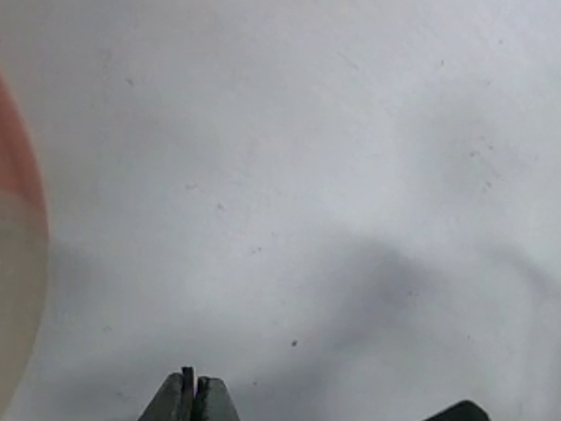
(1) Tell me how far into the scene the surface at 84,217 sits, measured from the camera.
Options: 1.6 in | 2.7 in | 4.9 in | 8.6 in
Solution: 8.6 in
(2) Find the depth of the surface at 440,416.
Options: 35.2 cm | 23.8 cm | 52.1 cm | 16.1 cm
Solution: 23.8 cm
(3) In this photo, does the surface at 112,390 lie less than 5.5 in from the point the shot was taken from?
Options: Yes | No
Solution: No
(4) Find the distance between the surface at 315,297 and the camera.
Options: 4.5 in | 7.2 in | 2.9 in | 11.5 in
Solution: 11.5 in
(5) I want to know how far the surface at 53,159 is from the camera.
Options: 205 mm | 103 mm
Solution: 205 mm
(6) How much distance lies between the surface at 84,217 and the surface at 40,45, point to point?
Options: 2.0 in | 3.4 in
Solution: 2.0 in
